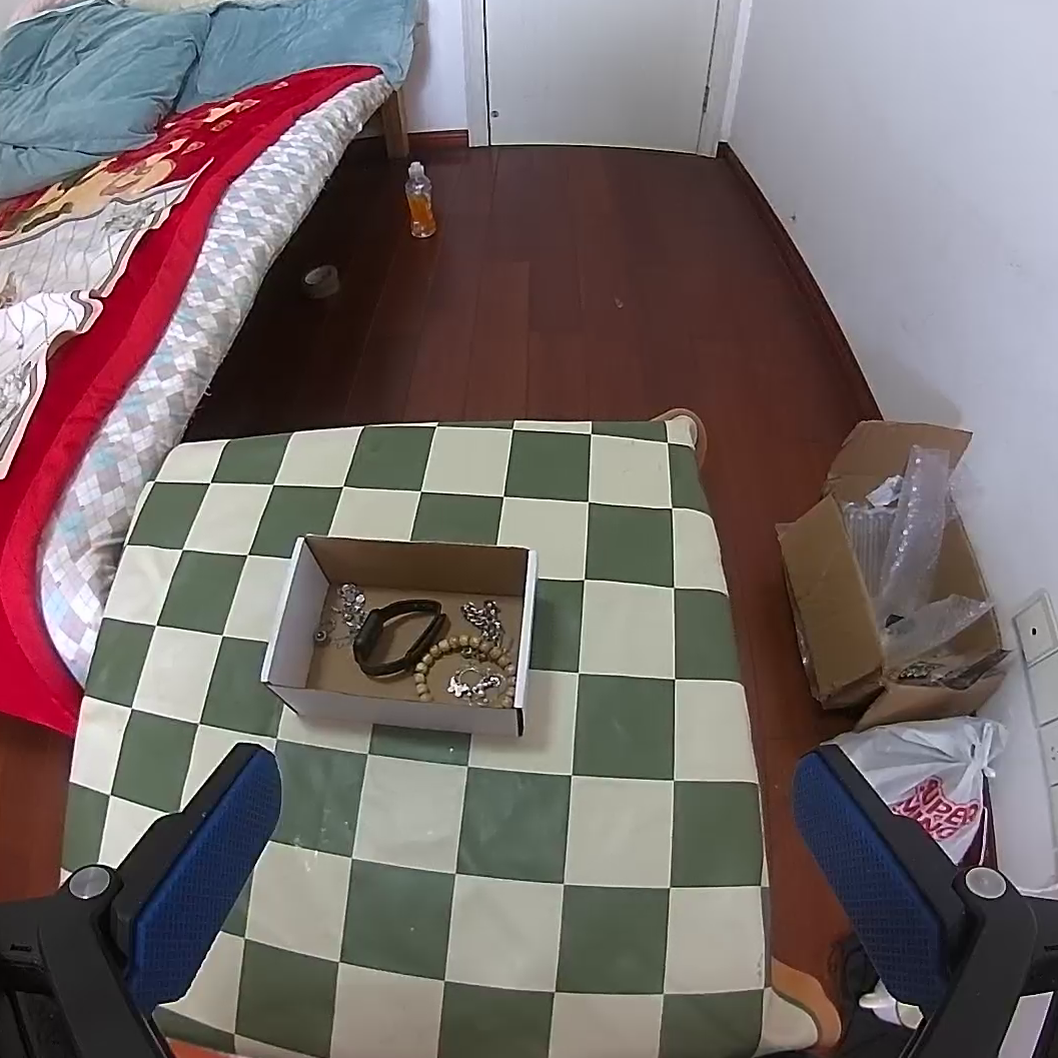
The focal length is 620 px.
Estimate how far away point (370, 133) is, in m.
1.758
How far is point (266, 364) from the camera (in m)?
1.233
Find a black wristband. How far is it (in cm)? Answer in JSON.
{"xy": [380, 618], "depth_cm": 44.4}
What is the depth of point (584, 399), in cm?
117.2
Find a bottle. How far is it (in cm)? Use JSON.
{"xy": [419, 193], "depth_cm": 137.4}
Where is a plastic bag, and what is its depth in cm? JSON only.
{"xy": [926, 771], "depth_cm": 63.8}
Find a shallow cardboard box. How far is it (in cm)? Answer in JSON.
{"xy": [486, 573], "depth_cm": 45.3}
